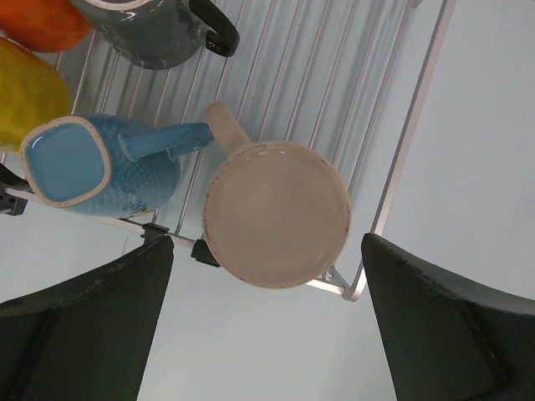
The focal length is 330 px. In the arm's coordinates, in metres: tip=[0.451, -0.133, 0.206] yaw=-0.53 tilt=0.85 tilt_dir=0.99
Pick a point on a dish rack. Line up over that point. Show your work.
Dish rack: at (305, 79)
Spot straight below the gripper: (265, 237)
Gap right in the image: about 0.048 m
Gap up in the image: about 0.135 m
Image right, in the arm's axes = (cos(yaw), sin(yaw)) = (cos(-0.53), sin(-0.53)) = (0.863, -0.506)
Image up, in the arm's axes = (-sin(yaw), cos(yaw)) = (0.506, 0.863)
Move = gap right * image right + gap up * image up = 0.048 * (0.863, -0.506) + 0.135 * (0.506, 0.863) = (0.110, 0.092) m
New position = tip + move = (0.451, -0.133) + (0.110, 0.092) = (0.561, -0.041) m
Length of the move = sqrt(0.110^2 + 0.092^2) = 0.143 m
Lined up already (within 0.02 m)? 0.143 >= 0.02, so no
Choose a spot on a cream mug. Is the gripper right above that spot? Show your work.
Cream mug: at (276, 219)
Spot straight below the gripper: (265, 237)
Gap right in the image: about 0.005 m
Gap up in the image: about 0.009 m
Image right, in the arm's axes = (cos(yaw), sin(yaw)) = (cos(-0.53), sin(-0.53)) = (0.863, -0.506)
Image up, in the arm's axes = (-sin(yaw), cos(yaw)) = (0.506, 0.863)
Move = gap right * image right + gap up * image up = 0.005 * (0.863, -0.506) + 0.009 * (0.506, 0.863) = (0.009, 0.005) m
New position = tip + move = (0.451, -0.133) + (0.009, 0.005) = (0.460, -0.128) m
Length of the move = sqrt(0.009^2 + 0.005^2) = 0.010 m
Lined up (within 0.02 m)? 0.010 < 0.02, so yes
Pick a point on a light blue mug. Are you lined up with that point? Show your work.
Light blue mug: at (97, 164)
Spot straight below the gripper: (265, 237)
Gap right in the image: about -0.097 m
Gap up in the image: about 0.038 m
Image right, in the arm's axes = (cos(yaw), sin(yaw)) = (cos(-0.53), sin(-0.53)) = (0.863, -0.506)
Image up, in the arm's axes = (-sin(yaw), cos(yaw)) = (0.506, 0.863)
Move = gap right * image right + gap up * image up = -0.097 * (0.863, -0.506) + 0.038 * (0.506, 0.863) = (-0.064, 0.082) m
New position = tip + move = (0.451, -0.133) + (-0.064, 0.082) = (0.387, -0.051) m
Length of the move = sqrt((-0.064)^2 + 0.082^2) = 0.104 m
Lined up (within 0.02 m)? 0.104 >= 0.02, so no
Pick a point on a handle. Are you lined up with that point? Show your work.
Handle: at (227, 131)
Spot straight below the gripper: (265, 237)
Gap right in the image: about -0.022 m
Gap up in the image: about 0.064 m
Image right, in the arm's axes = (cos(yaw), sin(yaw)) = (cos(-0.53), sin(-0.53)) = (0.863, -0.506)
Image up, in the arm's axes = (-sin(yaw), cos(yaw)) = (0.506, 0.863)
Move = gap right * image right + gap up * image up = -0.022 * (0.863, -0.506) + 0.064 * (0.506, 0.863) = (0.013, 0.066) m
New position = tip + move = (0.451, -0.133) + (0.013, 0.066) = (0.464, -0.067) m
Length of the move = sqrt(0.013^2 + 0.066^2) = 0.067 m
Lined up (within 0.02 m)? 0.067 >= 0.02, so no
